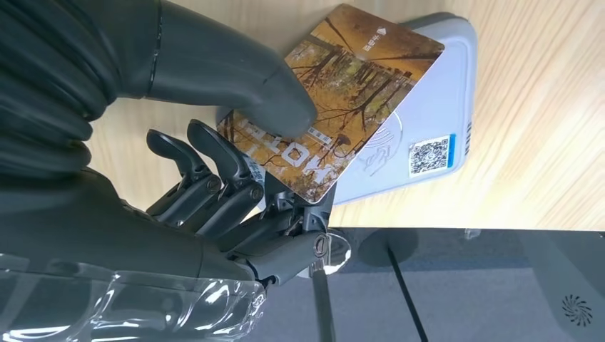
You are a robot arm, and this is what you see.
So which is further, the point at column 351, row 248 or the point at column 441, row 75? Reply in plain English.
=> Of the point at column 351, row 248 and the point at column 441, row 75, the one sitting further away is the point at column 351, row 248.
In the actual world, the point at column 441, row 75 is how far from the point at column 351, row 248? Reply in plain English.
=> As the crow flies, the point at column 441, row 75 to the point at column 351, row 248 is 0.888 m.
